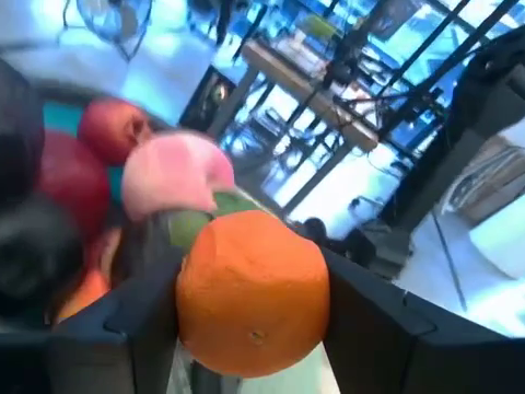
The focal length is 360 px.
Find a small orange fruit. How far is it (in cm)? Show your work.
Position in the image: (252, 288)
Edge pixels: (176, 293), (329, 293)
Size in pixels = 329 - 176 = 153 px
Physical size ≈ 3.7 cm
Distance from the camera = focal length × physical size / size in pixels = 360 × 3.7 / 153 = 8.7 cm
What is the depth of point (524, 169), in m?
3.871
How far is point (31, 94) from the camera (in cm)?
15.4
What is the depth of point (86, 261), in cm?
16.8
